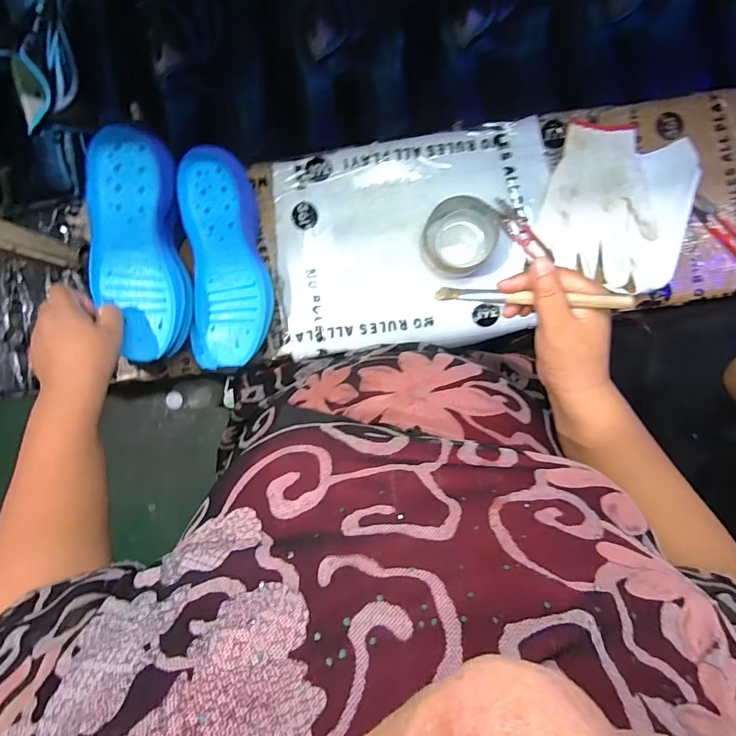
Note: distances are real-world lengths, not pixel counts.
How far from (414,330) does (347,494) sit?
1.067 ft

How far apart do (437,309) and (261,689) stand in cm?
44.0

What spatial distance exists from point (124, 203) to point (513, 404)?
0.441 meters

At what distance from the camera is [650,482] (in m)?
0.363

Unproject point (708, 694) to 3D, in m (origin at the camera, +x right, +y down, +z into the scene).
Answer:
(0.148, 0.142, 0.194)

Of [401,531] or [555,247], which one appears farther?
[555,247]

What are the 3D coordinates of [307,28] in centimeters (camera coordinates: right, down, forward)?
(-7.5, -42.1, 55.1)

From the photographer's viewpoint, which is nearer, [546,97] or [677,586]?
[677,586]

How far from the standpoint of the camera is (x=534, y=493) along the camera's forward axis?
0.266 meters

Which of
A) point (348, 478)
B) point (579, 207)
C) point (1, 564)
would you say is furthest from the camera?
point (579, 207)

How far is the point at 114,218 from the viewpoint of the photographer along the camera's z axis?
1.514ft

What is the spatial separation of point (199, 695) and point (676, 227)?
2.062 feet

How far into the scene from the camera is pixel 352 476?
0.261 m

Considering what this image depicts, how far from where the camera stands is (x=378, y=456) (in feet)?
0.902

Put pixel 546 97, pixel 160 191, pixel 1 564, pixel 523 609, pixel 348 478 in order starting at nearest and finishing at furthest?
pixel 523 609
pixel 348 478
pixel 1 564
pixel 160 191
pixel 546 97

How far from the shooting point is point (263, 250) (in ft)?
1.820

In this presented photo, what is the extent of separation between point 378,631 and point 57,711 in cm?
12.9

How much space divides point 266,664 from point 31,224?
0.618 meters

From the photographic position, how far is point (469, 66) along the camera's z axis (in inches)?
23.04

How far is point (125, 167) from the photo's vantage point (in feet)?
1.492

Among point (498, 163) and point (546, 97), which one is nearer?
point (498, 163)

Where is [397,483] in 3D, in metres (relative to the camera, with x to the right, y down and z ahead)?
(0.017, 0.068, 0.262)

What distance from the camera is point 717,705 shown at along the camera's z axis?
190 mm
